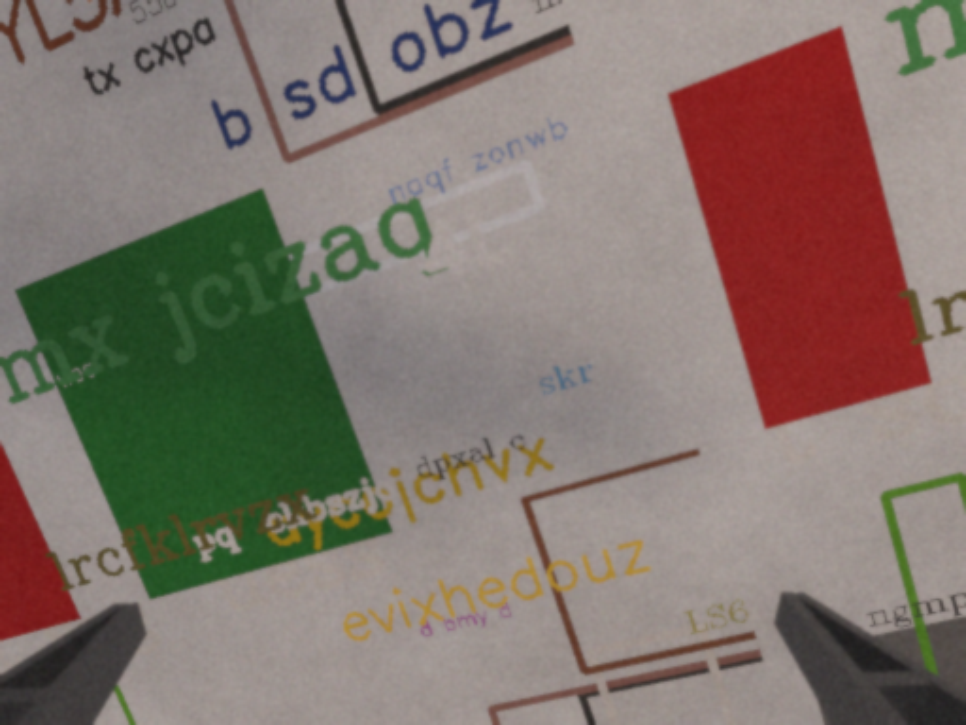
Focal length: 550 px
Q: Compute the left/right, up/down and forward/back components of the move to the spot at pixel 253,214, in the hand frame.
[a] 5.2 cm right, 5.3 cm down, 7.5 cm forward
[b] 5.2 cm right, 5.3 cm up, 7.5 cm forward
[c] 5.2 cm left, 5.3 cm up, 7.5 cm forward
[d] 5.2 cm left, 5.3 cm down, 7.5 cm forward
A: c
Q: Whether the spot at pixel 365,195 is to the gripper's right.
[a] Yes
[b] No
A: b
Q: Looking at the image, is the spot at pixel 931,255 situated on the gripper's left or right?
[a] right
[b] left
A: a
Q: how far is the spot at pixel 365,195 off the gripper line vertically in the hand cam
[a] 5.8 cm down
[b] 5.8 cm up
A: b
Q: How far does the arm still need to advance before the fingertips are even with the spot at pixel 365,195?
[a] 7.2 cm
[b] 2.4 cm
[c] 4.2 cm
A: a
